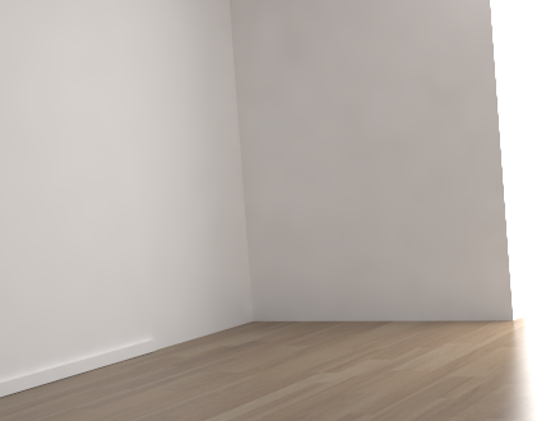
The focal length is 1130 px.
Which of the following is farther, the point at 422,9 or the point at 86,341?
the point at 422,9

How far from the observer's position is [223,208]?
22.5 ft

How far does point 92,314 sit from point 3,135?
41.2 inches

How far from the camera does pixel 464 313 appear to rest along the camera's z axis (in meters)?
6.33

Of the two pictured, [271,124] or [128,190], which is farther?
[271,124]

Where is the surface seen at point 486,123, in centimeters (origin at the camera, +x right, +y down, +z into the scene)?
(114, -48, 619)

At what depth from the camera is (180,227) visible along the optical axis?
255 inches

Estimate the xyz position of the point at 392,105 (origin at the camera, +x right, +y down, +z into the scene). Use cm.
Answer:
(65, -61, 647)

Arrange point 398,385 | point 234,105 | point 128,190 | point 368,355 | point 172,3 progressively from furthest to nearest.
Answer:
1. point 234,105
2. point 172,3
3. point 128,190
4. point 368,355
5. point 398,385

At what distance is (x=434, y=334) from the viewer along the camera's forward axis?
234 inches

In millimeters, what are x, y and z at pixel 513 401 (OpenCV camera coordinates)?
(877, 717, 4222)

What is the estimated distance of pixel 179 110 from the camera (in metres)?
6.50

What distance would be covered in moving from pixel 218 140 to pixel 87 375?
181 cm

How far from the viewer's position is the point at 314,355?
18.5 ft

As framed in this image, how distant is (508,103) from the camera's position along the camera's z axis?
6.29m

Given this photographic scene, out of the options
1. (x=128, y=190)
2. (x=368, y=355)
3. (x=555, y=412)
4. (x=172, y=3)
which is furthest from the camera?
(x=172, y=3)

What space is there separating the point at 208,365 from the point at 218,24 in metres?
2.27

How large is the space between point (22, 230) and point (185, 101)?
1.50 metres

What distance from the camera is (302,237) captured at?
684 centimetres

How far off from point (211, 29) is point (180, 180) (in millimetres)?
979

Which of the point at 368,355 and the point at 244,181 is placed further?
the point at 244,181

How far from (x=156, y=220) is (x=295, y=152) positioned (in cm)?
102

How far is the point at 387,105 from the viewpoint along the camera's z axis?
6489mm
